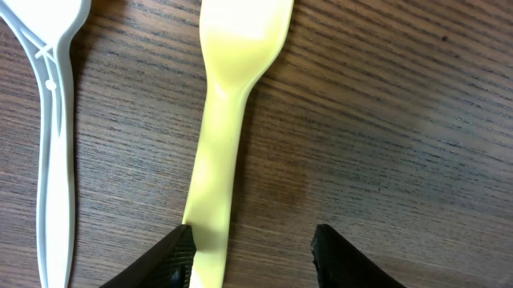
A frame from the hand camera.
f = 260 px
Q: To push the white plastic fork at (45, 21) away from the gripper, which side of it should your hand go on, left or right, as seen from the camera?
A: right
Q: Compared with the spot now at the image centre, does the white plastic fork at (45, 21) slip out of the picture earlier or later when the camera turns right?
A: earlier
